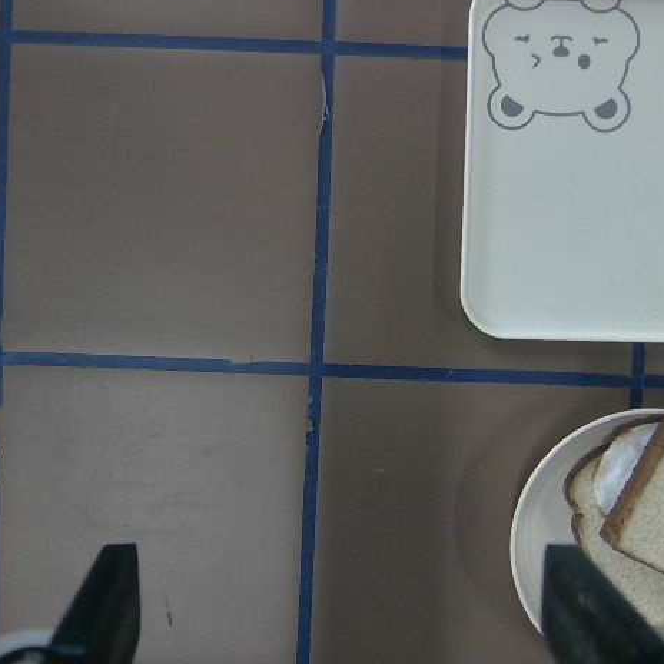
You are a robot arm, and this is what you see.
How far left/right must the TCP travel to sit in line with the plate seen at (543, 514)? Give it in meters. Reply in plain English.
The left/right displacement of the plate seen at (543, 514) relative to the tool tip is 0.18 meters right.
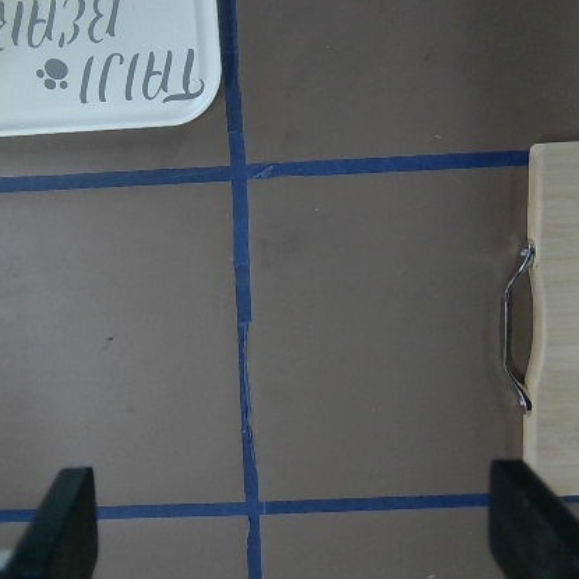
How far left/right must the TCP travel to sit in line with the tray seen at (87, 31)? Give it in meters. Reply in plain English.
The left/right displacement of the tray seen at (87, 31) relative to the tool tip is 0.11 meters left.
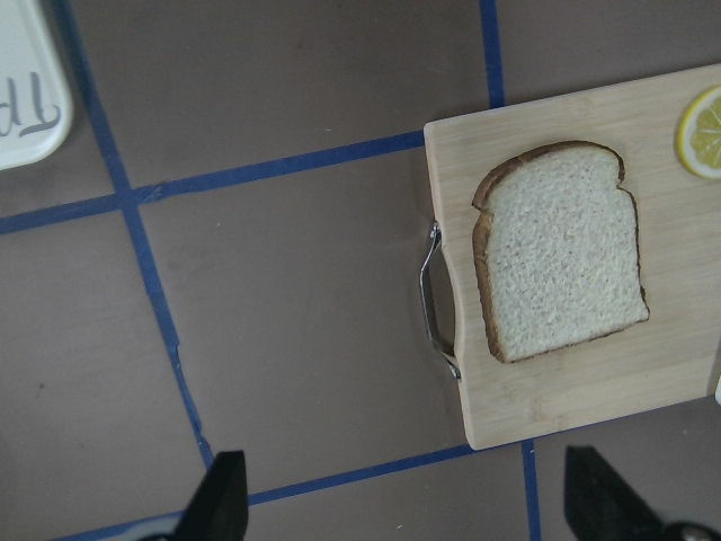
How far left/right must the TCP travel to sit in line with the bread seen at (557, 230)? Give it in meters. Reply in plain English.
The left/right displacement of the bread seen at (557, 230) relative to the tool tip is 0.11 meters right.
